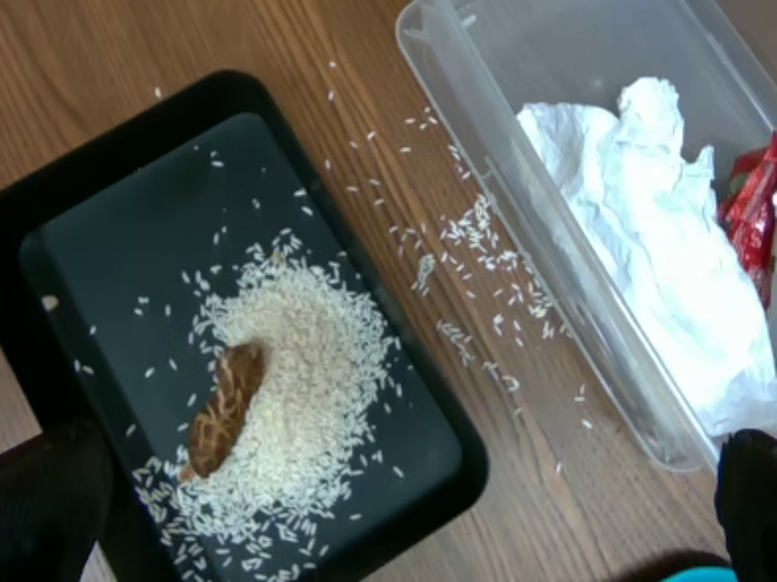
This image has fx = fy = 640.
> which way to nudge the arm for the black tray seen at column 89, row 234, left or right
For the black tray, it's left.
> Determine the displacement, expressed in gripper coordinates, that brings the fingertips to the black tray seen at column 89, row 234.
Move the gripper 0.194 m left, 0.096 m down and 0.266 m forward.
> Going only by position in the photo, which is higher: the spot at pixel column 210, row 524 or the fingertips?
In the photo, the fingertips appear higher than the spot at pixel column 210, row 524.
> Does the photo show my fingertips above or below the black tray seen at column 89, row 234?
In the photo, the fingertips are below the black tray seen at column 89, row 234.
